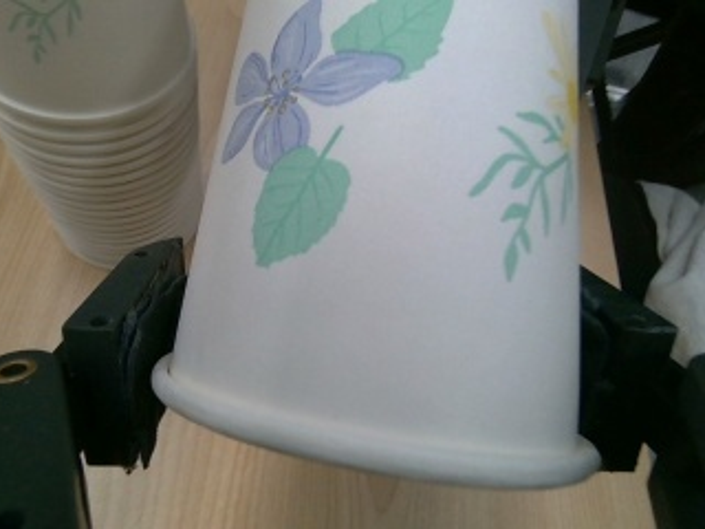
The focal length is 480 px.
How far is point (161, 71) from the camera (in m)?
0.15
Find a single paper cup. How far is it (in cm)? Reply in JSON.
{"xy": [395, 241], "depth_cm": 6.1}
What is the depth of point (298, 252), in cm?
6.4
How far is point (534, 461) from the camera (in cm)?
5.9
